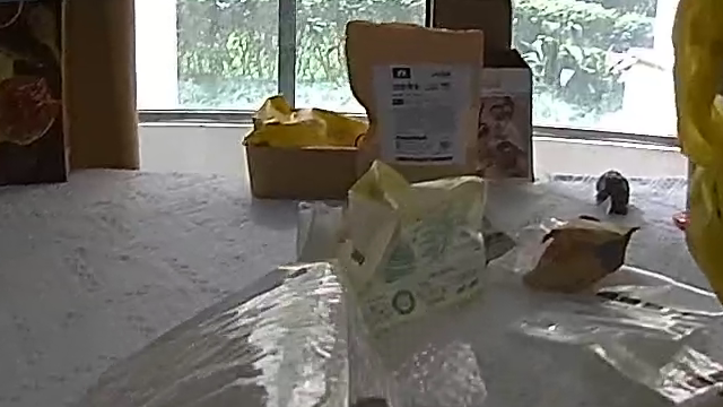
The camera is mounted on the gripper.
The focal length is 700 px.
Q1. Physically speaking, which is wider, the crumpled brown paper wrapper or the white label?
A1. white label

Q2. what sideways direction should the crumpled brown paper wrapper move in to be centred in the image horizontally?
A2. left

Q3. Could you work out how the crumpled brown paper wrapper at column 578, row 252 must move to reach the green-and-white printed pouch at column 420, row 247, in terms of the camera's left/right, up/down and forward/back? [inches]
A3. left: 4.7; up: 0.2; back: 1.6

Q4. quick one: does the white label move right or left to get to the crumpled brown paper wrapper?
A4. right

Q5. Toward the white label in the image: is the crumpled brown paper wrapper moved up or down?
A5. up

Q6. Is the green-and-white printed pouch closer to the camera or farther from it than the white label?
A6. closer

